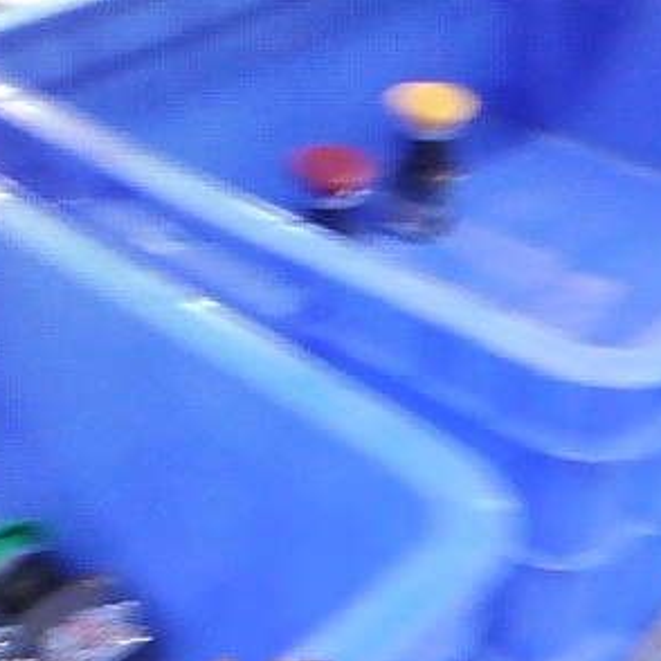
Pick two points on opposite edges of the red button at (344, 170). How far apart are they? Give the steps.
Real size ≈ 4.0 cm
Opposite edges: (293, 170), (376, 170)
Size in pixels = 376 − 293 = 83 px
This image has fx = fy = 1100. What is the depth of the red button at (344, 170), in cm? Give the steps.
Depth = focal length × real size ÷ size in pixels = 1100 × 4.0 ÷ 83 = 53.0 cm
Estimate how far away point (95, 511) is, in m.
0.39
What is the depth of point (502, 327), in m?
0.29
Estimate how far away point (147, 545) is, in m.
0.37
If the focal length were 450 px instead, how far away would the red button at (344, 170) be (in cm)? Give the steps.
Depth = focal length × real size ÷ size in pixels = 450 × 4.0 ÷ 83 = 21.7 cm
